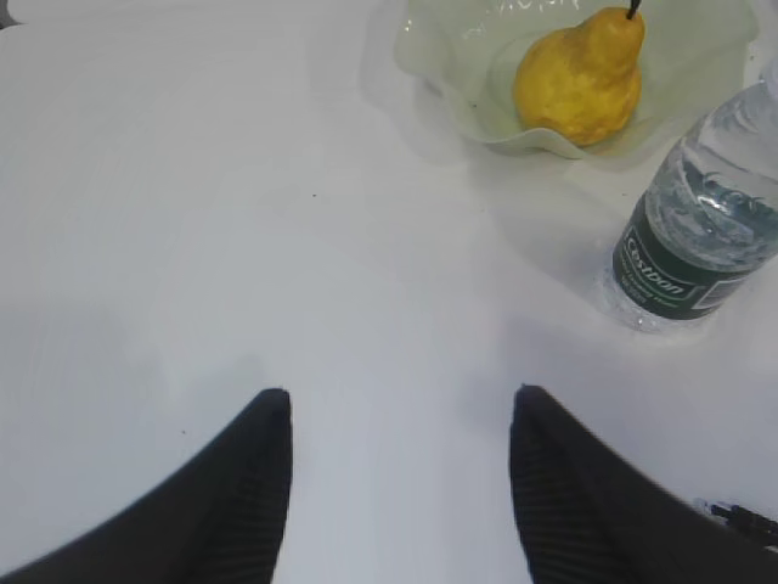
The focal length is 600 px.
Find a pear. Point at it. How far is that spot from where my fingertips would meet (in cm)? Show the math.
Where the fingertips would meet: pixel (401, 430), depth ≈ 12.0 cm
Pear: pixel (582, 76), depth ≈ 33.4 cm
Forward = object depth − fingertip depth = 33.4 − 12.0 = 21.4 cm
Right of the fingertips ≈ 10.5 cm
Down from the fingertips ≈ -14.1 cm
Straight-line distance = √(forward² + right² + down²) = √(21.4² + 10.5² + (-14.1)²) = 27.7 cm
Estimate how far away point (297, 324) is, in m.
0.345
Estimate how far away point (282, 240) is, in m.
0.371
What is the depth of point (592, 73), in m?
0.332
